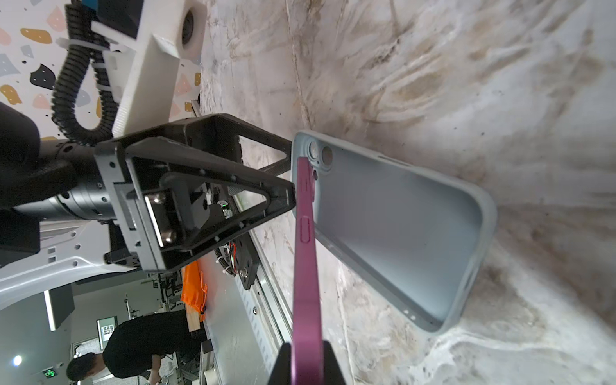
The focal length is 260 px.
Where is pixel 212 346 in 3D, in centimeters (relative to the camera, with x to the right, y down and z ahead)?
(-25.7, 38.7, 68.5)

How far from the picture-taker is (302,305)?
0.07 m

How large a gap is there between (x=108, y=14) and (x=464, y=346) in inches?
9.43

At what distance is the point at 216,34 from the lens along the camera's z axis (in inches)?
15.70

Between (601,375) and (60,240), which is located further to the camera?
(60,240)

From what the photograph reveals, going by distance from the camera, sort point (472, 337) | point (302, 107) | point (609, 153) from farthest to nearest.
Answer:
point (302, 107)
point (472, 337)
point (609, 153)

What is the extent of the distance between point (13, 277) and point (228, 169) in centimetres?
34.7

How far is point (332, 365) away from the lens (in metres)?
0.08

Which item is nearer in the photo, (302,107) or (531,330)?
(531,330)

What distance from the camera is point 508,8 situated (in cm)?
10.1

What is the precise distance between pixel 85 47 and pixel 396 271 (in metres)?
0.21

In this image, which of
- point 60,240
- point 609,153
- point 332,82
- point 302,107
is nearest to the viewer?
point 609,153

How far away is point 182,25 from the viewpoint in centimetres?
14.9

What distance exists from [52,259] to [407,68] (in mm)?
404

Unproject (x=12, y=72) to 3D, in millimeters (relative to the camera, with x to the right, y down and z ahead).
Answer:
(-484, -183, 437)

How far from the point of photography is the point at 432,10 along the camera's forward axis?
0.12 metres

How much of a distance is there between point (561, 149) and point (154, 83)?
0.20 metres

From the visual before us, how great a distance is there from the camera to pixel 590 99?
0.09 metres

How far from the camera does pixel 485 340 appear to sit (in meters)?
0.12

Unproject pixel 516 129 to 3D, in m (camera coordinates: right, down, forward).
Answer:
(0.079, -0.022, 0.101)

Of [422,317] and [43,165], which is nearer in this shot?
[422,317]

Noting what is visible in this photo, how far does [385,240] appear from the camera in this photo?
6.10 inches

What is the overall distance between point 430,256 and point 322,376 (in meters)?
0.09
